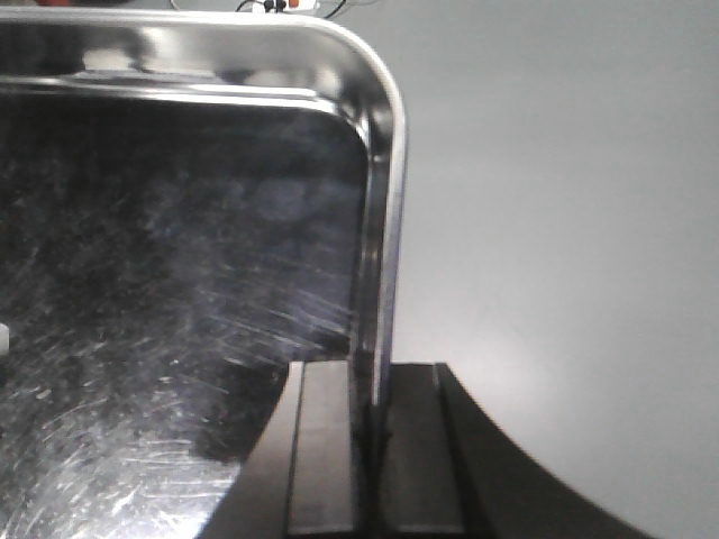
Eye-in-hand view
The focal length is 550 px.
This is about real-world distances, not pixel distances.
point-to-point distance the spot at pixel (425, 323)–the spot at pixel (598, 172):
0.51 m
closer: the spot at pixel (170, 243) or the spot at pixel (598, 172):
the spot at pixel (170, 243)
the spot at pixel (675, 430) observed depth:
1.18 m
